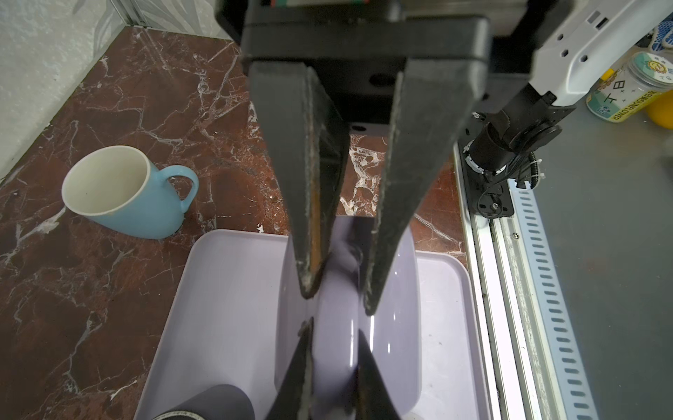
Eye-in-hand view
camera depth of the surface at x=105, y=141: 39.5 cm
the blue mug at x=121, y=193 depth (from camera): 29.9 cm
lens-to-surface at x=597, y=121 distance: 48.7 cm
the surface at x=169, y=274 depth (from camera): 31.6 cm
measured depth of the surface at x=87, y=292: 30.0 cm
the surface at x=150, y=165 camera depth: 26.2 cm
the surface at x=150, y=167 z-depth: 26.0 cm
